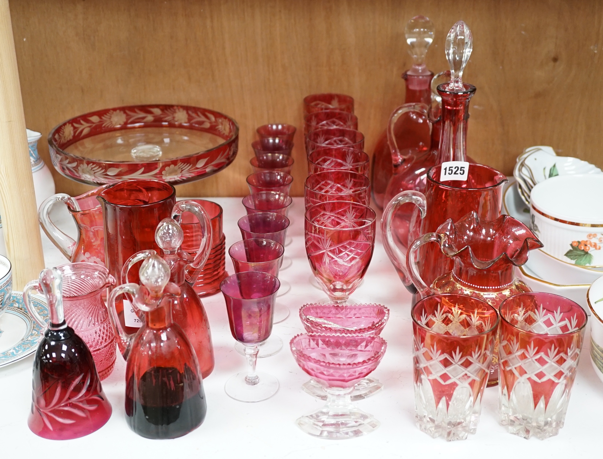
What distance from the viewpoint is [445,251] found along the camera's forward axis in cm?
78

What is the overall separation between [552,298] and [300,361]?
304 millimetres

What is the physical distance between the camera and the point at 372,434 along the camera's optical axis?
725 mm

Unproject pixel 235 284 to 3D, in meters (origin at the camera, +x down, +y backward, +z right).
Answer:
(0.07, -0.81, -0.08)

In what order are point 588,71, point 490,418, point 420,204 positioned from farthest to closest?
point 588,71 > point 420,204 > point 490,418

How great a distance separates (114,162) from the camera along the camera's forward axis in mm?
1033

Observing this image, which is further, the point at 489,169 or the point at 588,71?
the point at 588,71

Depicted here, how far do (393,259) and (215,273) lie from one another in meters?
0.29

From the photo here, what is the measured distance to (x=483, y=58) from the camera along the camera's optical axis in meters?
1.27

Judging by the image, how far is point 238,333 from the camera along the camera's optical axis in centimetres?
77

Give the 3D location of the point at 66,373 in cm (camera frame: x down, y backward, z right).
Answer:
(16, -69, -26)

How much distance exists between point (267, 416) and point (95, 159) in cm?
60

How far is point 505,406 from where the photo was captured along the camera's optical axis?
2.38 ft

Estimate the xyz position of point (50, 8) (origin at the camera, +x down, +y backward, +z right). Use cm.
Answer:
(-43, -124, -49)

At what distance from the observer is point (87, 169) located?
105 cm

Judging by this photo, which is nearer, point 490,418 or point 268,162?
point 490,418

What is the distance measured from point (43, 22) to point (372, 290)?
0.83 meters

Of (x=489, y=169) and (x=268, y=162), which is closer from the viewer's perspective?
(x=489, y=169)

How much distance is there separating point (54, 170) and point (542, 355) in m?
1.11

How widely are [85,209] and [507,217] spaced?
0.67 meters

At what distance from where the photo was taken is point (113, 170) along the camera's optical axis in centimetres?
104

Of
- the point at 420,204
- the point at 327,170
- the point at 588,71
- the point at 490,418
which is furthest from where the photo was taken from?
the point at 588,71

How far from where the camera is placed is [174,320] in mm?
805
